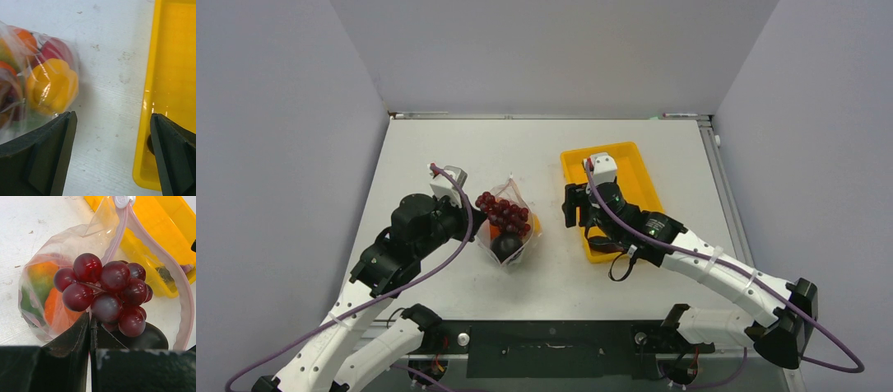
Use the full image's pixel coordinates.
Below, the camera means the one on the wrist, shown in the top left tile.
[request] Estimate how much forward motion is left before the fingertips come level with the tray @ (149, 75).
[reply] Still 140 millimetres.
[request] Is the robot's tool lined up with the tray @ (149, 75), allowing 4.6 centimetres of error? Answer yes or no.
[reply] no
